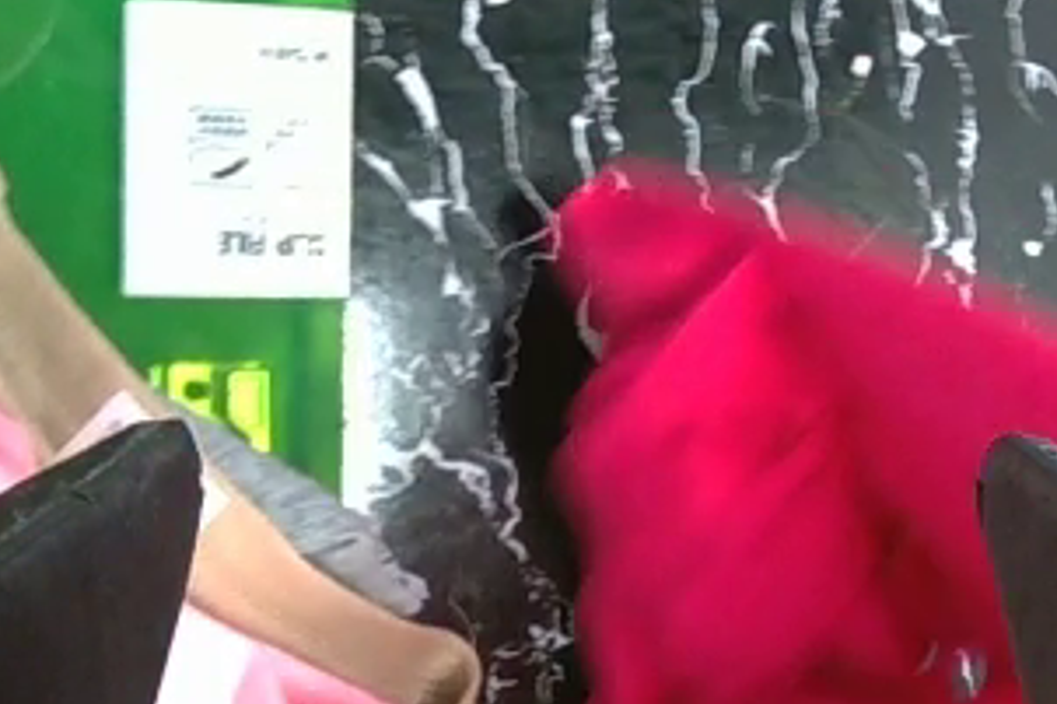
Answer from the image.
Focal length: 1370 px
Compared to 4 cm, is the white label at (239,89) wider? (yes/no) yes
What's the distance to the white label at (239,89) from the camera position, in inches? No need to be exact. 13 in
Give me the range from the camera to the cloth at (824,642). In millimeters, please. 312 mm
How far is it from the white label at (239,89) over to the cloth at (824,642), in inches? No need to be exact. 7 in
